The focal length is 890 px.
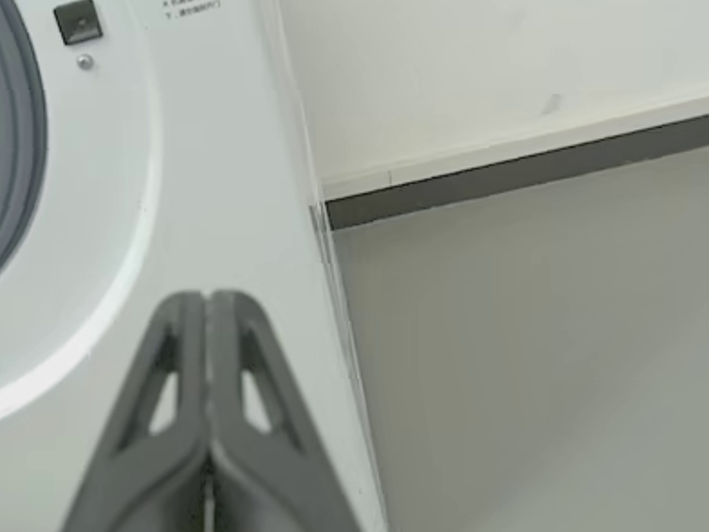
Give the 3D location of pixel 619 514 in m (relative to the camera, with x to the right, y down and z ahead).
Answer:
(0.203, 0.195, 0.744)

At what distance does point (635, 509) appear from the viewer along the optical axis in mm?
746

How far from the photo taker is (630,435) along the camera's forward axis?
814 mm

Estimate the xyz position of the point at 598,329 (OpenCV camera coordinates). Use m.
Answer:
(0.234, 0.062, 0.939)

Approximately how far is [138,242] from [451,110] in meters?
0.683

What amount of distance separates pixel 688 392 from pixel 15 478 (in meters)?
0.584

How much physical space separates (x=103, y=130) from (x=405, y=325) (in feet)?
1.854

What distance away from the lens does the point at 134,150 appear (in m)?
0.504

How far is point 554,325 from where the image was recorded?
955mm

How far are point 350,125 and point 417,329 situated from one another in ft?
0.969

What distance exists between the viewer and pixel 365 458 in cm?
62.1

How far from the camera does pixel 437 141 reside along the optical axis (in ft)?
3.802

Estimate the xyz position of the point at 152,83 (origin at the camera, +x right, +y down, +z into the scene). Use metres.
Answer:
(-0.111, -0.101, 0.477)

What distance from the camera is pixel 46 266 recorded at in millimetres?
540

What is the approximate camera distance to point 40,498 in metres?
0.612

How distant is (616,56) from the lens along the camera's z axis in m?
1.123
